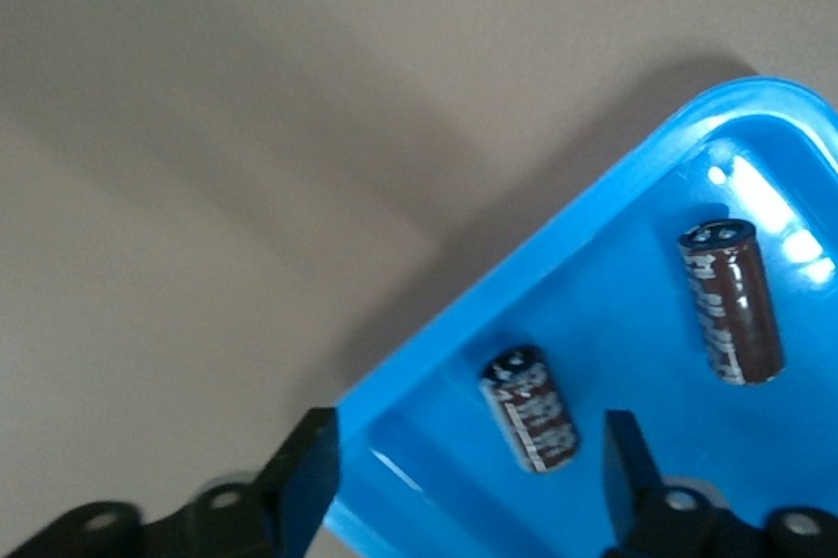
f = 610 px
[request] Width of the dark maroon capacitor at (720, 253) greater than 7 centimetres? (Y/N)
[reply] N
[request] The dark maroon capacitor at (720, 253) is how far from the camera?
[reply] Looks like 22.4 centimetres.
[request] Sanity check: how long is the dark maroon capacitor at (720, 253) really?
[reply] That's around 6.6 centimetres.
